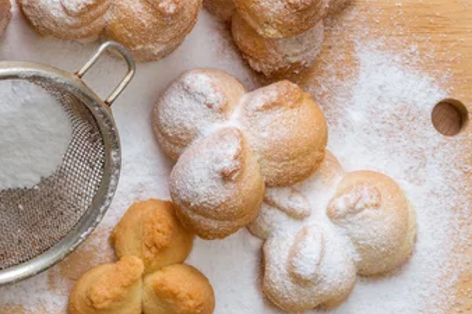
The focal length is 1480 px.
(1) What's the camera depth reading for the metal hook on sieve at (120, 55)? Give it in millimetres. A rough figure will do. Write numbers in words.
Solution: Six hundred ninety-two millimetres.
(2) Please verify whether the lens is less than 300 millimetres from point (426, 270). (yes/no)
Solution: No.
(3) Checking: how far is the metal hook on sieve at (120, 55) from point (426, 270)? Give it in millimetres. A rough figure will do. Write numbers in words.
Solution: One hundred eighty-two millimetres.
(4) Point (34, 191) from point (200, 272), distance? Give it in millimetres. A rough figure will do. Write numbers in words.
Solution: Eighty-eight millimetres.
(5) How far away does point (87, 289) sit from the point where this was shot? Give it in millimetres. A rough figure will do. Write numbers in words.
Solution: Six hundred eighty-nine millimetres.
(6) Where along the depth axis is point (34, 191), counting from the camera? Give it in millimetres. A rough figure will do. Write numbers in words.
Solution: Seven hundred four millimetres.
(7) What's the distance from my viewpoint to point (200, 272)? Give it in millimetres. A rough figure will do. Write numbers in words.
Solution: Seven hundred four millimetres.
